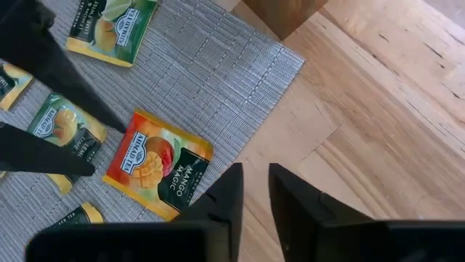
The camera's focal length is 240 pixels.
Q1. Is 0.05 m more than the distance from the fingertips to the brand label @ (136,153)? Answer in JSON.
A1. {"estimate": false}

